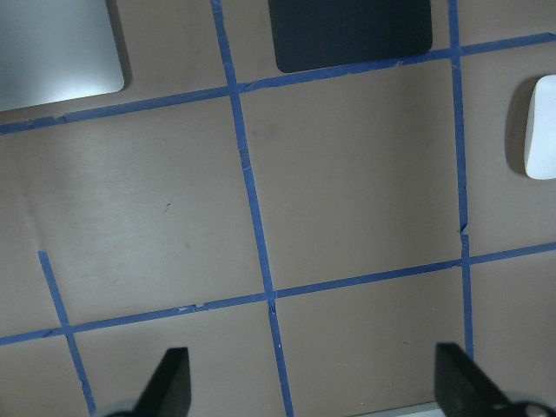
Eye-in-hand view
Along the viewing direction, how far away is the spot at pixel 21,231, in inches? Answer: 17.8
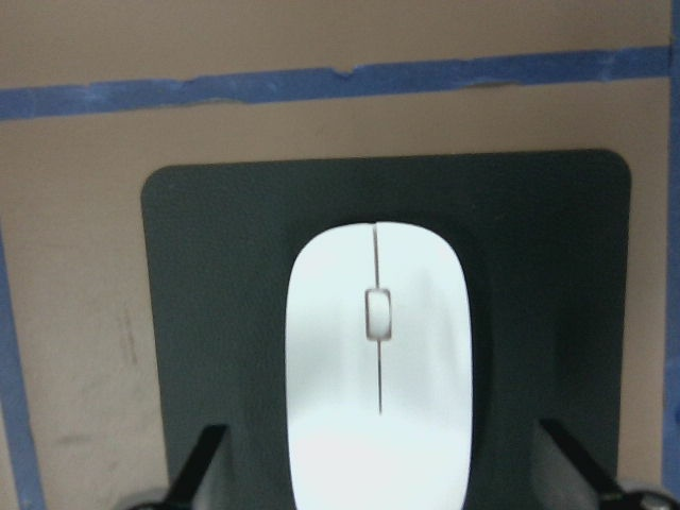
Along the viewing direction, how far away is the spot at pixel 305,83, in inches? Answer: 6.4
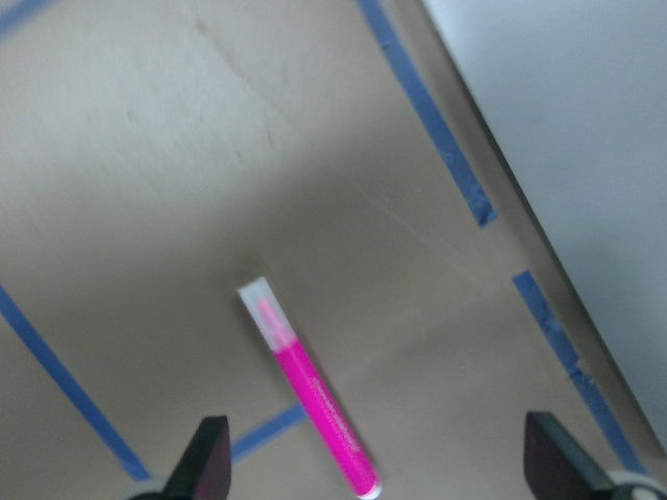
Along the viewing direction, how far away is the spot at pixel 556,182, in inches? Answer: 9.3
